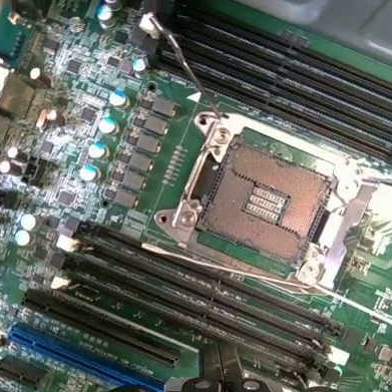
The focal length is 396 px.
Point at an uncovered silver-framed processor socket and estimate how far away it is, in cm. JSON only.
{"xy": [264, 201], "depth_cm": 20.9}
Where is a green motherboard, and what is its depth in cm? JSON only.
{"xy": [79, 131], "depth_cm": 21.3}
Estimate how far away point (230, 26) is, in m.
0.204
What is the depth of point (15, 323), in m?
0.221
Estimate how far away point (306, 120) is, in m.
0.204
